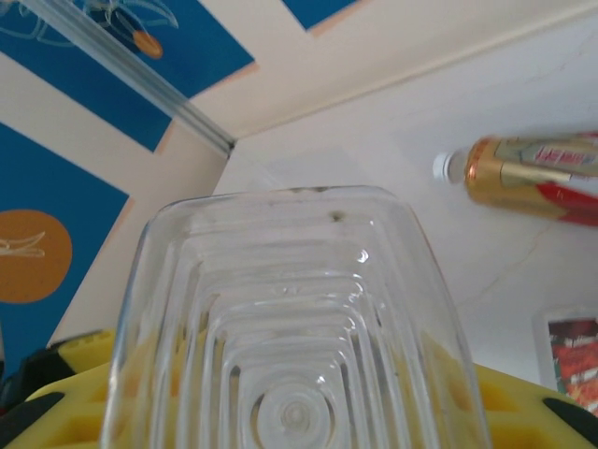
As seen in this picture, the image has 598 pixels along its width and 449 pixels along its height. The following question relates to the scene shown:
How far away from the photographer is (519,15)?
43.4 centimetres

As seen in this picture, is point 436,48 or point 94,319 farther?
point 94,319

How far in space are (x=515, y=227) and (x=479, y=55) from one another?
10.32 inches

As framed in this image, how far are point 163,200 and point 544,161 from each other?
0.72 m

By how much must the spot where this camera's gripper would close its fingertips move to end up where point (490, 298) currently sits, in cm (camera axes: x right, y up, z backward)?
(16.6, -3.1, -22.2)

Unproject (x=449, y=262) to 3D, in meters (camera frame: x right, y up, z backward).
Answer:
(0.149, -0.037, -0.357)

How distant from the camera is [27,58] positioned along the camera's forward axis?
0.64 m

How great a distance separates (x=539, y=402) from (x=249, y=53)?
2.192 feet

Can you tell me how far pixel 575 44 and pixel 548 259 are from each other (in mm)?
249

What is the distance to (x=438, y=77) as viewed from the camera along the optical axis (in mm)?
500

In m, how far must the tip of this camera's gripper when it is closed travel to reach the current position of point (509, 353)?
0.26

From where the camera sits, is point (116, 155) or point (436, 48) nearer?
point (436, 48)

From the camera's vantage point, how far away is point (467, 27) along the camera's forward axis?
0.47 m

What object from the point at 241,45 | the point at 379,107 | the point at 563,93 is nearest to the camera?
the point at 563,93

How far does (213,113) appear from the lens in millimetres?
833

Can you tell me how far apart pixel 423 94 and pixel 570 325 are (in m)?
0.38

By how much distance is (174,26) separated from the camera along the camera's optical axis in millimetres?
633

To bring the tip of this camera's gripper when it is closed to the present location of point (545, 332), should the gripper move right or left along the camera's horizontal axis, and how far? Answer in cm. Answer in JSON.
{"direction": "right", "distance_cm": 15.2}

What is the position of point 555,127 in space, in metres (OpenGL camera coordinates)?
(0.251, 0.094, -0.353)

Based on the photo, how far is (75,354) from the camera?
0.29 m

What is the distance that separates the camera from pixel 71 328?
0.67 metres

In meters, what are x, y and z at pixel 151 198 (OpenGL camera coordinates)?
(-0.313, 0.055, -0.788)

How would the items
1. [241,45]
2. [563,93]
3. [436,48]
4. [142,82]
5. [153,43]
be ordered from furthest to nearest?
[142,82], [153,43], [241,45], [436,48], [563,93]

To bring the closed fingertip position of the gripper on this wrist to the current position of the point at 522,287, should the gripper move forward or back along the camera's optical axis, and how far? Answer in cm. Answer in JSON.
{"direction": "forward", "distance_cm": 20.9}

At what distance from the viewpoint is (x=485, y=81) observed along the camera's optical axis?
1.443ft

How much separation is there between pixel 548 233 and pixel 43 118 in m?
0.78

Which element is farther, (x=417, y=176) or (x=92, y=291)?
(x=92, y=291)
